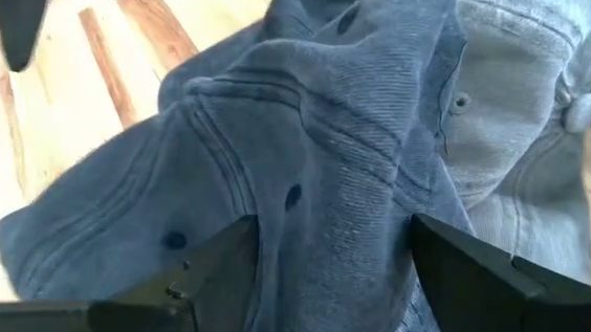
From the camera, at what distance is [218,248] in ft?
0.26

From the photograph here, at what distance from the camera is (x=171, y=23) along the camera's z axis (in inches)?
12.84

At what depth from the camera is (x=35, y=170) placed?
0.948 ft

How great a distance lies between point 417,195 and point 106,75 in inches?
12.41

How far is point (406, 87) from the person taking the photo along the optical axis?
9.8 centimetres

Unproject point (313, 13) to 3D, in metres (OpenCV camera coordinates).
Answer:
(0.012, -0.095, 0.211)

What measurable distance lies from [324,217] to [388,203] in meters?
0.02

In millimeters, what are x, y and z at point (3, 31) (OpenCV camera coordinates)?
(-125, -57, 150)

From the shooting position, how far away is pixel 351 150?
3.80 inches

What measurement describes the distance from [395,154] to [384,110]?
13mm

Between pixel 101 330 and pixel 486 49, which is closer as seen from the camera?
pixel 101 330

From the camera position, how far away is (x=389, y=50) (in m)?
0.10

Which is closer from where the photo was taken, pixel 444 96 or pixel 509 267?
pixel 509 267

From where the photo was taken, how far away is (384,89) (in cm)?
9.7

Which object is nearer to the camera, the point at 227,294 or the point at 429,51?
the point at 227,294

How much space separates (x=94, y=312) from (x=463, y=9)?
0.12 meters

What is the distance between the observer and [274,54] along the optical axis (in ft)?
0.38
